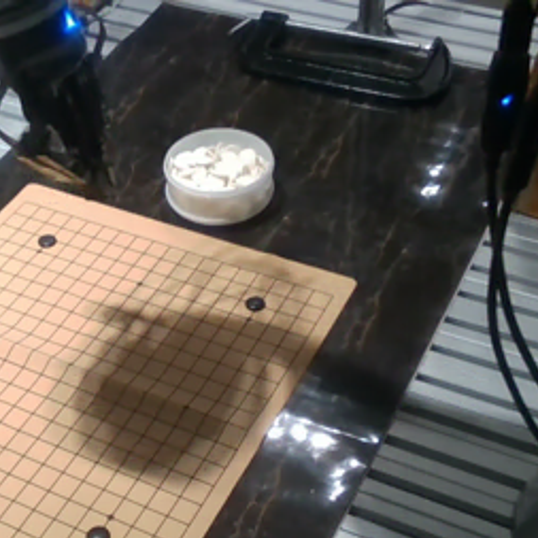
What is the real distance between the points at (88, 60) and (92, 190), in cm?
10.5
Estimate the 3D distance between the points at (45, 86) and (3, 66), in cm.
3.3
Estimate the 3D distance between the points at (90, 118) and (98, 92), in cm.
3.4
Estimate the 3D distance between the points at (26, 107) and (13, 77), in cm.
2.7
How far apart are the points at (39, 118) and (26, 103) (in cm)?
1.4
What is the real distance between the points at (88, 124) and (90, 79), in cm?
4.2
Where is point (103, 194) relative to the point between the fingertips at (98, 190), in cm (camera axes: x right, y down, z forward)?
0.5, 0.6, -1.4
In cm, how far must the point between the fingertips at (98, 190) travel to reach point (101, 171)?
1.8
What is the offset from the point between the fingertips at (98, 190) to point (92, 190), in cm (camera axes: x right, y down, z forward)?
-0.3, 0.5, -2.3
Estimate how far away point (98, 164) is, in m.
0.832
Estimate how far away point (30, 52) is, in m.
0.707
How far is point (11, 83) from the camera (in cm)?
73.1
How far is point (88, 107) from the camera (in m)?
0.791
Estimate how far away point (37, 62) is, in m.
0.714
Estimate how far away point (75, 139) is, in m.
0.781
